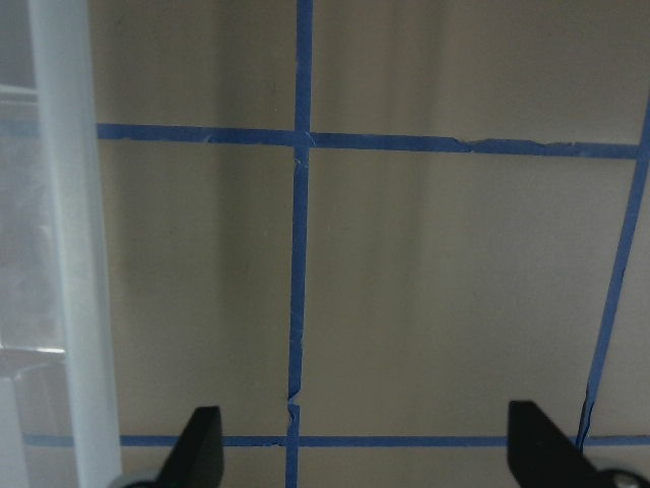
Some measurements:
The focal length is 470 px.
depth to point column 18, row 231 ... 323 millimetres.
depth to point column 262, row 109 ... 306 millimetres.
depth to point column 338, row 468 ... 390 millimetres.
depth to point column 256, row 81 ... 301 millimetres.
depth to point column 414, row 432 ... 383 millimetres.
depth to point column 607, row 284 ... 351 millimetres.
